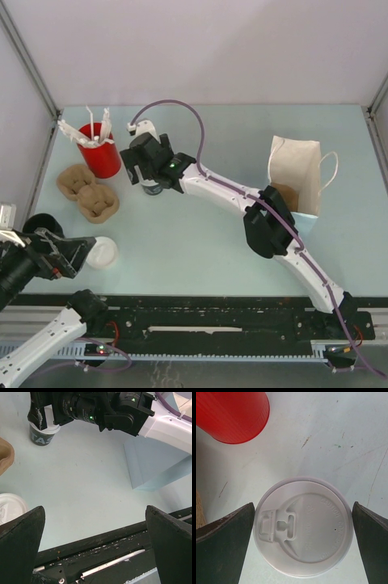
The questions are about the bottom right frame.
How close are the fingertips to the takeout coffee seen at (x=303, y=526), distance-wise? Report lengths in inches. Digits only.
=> 0.6
